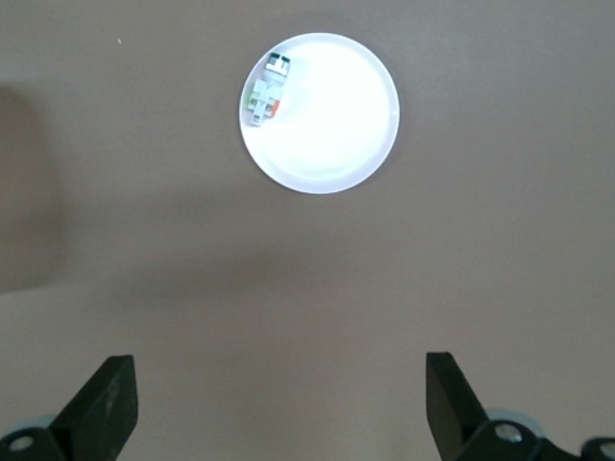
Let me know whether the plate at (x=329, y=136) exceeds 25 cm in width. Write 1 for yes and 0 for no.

0

